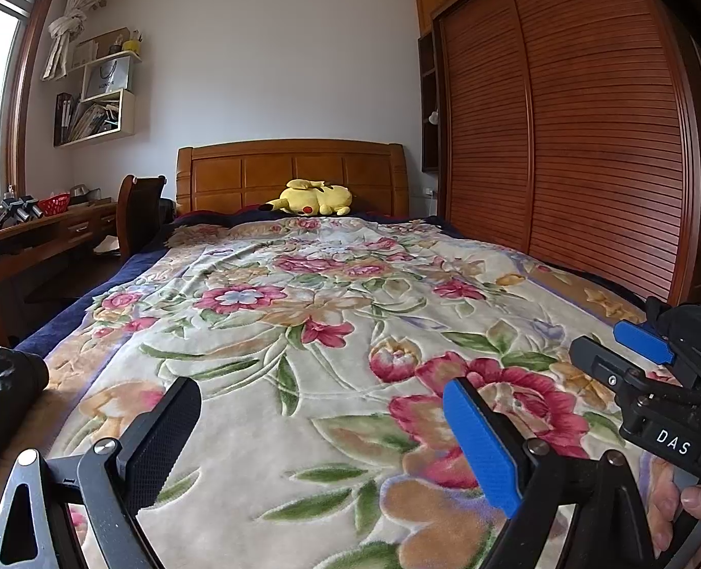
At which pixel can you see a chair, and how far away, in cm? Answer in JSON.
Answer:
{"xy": [140, 209], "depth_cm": 109.5}

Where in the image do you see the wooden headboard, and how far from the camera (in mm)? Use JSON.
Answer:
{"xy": [293, 168], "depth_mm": 1757}

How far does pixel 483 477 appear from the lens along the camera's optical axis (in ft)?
0.24

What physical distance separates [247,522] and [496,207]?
1421 millimetres

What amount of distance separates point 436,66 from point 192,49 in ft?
4.93

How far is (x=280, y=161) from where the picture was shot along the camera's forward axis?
1.73 metres

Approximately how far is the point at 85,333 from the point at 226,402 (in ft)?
1.29

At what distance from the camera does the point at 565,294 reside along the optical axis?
0.67 meters

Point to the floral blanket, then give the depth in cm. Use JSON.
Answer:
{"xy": [309, 321], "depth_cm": 58.8}

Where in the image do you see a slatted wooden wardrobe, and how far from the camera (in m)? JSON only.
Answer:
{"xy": [574, 148], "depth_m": 0.791}

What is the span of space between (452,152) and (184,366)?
1648 mm

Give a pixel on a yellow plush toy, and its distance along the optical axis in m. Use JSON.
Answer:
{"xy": [314, 197], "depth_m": 1.618}

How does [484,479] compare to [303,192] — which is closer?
[484,479]

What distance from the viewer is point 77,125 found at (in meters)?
1.20

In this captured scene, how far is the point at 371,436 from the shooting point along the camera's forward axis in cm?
31.5

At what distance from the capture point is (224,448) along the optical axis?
277mm

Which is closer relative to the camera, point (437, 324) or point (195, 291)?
point (437, 324)

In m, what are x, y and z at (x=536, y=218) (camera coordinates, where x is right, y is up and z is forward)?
(0.716, 0.258, 1.042)

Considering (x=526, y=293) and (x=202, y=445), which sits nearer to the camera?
(x=202, y=445)

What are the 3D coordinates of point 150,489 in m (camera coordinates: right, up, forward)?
(-0.054, -0.056, 0.060)

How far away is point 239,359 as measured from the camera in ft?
1.46

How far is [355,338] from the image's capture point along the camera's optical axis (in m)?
0.53
